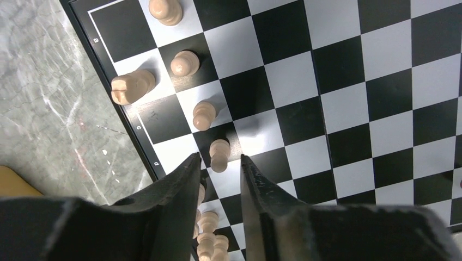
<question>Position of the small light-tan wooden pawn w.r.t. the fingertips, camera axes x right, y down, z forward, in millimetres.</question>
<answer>(-1, -3, 15)</answer>
